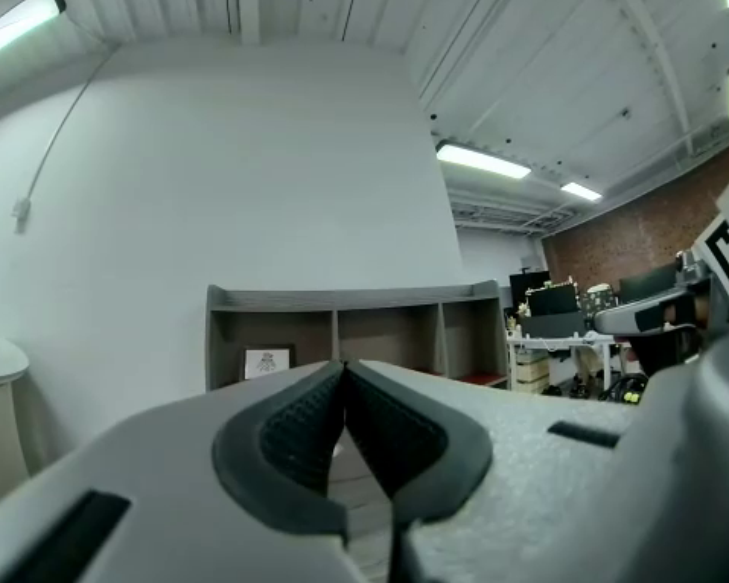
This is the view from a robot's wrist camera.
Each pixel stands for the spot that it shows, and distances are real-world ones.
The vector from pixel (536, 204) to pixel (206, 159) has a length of 468.0 cm.
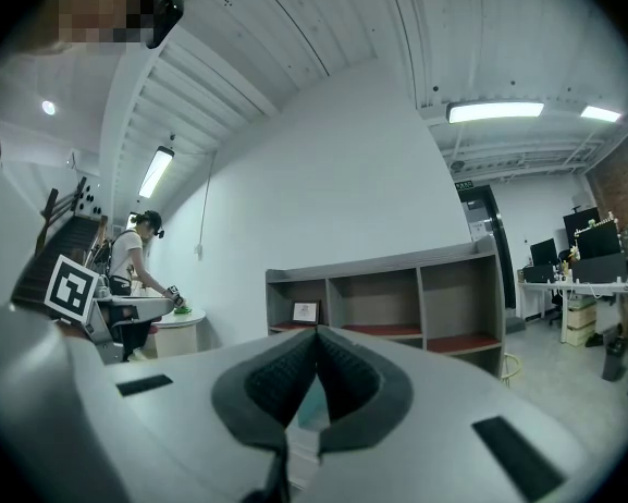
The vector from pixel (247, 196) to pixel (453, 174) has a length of 313.5 cm.
